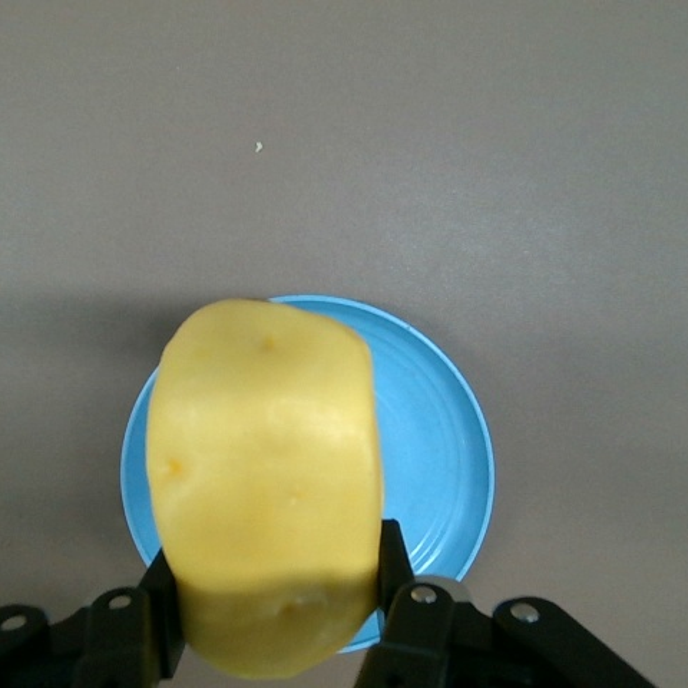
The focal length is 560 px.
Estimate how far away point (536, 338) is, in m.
0.30
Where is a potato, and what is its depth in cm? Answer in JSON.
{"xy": [267, 480], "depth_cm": 11.9}
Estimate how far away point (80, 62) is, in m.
0.29
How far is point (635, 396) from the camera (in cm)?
30.2
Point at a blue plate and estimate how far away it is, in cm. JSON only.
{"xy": [436, 445], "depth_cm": 29.6}
